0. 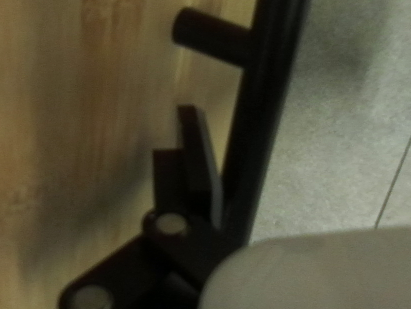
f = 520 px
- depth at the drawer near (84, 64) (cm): 10.5
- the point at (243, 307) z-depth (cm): 7.6
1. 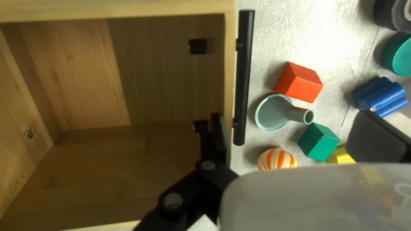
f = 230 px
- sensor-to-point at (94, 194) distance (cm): 19.4
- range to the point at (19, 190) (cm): 19.8
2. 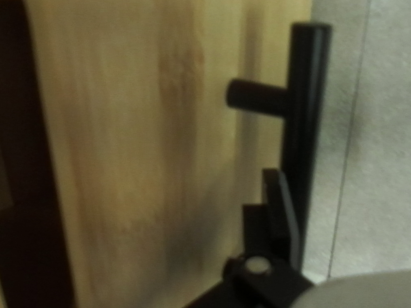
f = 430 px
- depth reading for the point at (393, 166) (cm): 20.6
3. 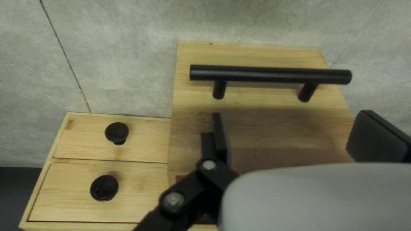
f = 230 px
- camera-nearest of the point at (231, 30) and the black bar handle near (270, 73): black bar handle near (270, 73)
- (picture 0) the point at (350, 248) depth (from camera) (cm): 8.4
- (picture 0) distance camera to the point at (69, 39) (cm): 9.8
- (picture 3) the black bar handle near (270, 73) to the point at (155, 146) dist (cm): 21.3
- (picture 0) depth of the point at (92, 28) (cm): 10.3
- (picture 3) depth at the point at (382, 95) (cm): 32.5
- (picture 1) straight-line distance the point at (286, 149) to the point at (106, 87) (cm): 26.3
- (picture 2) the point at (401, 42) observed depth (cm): 18.7
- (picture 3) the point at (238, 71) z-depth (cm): 18.4
